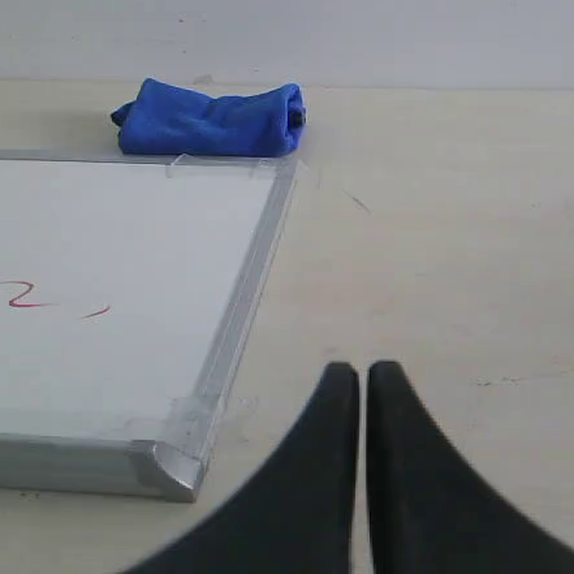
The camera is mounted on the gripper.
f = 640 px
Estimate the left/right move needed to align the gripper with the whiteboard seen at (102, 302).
16.3 cm left to line up with the whiteboard seen at (102, 302).
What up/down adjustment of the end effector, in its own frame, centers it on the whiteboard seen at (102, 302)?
The TCP, moving up or down in the gripper's frame to center on the whiteboard seen at (102, 302), needs to go 10.6 cm down.
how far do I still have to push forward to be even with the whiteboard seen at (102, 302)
About 25.9 cm along the axis.
